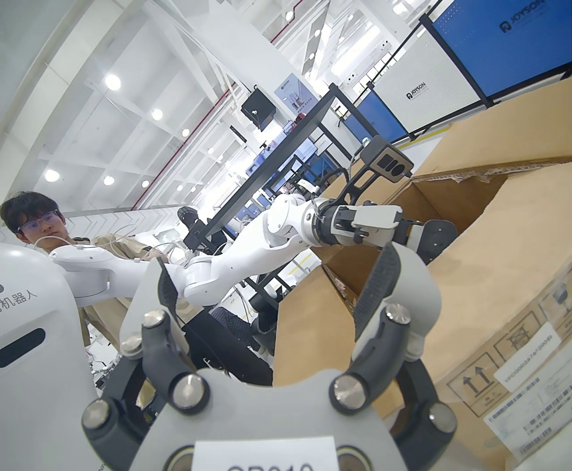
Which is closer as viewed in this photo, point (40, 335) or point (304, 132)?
point (40, 335)

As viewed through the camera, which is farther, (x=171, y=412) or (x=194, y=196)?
(x=194, y=196)

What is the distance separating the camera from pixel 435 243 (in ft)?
0.81

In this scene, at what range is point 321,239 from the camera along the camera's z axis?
338 millimetres

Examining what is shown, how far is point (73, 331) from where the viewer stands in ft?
1.12

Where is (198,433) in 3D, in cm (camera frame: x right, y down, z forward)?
(-2.0, 4.9, 5.3)

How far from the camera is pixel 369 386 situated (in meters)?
0.06

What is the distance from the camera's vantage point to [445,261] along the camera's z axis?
0.21 m

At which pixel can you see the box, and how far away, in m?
[486,276], 0.161 m

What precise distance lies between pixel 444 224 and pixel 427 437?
0.25 meters

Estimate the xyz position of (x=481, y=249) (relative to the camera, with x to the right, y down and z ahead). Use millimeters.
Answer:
(181, 12, 182)

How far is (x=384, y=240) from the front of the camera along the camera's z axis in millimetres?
268

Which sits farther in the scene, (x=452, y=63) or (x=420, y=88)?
(x=420, y=88)

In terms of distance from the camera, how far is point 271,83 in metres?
3.67

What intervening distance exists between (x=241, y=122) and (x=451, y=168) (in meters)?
5.57

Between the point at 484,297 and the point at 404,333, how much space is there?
0.14 meters

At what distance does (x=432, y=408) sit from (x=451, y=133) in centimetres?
44.7

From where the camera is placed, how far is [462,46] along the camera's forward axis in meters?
1.83

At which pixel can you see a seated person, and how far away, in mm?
(41,223), 859 mm
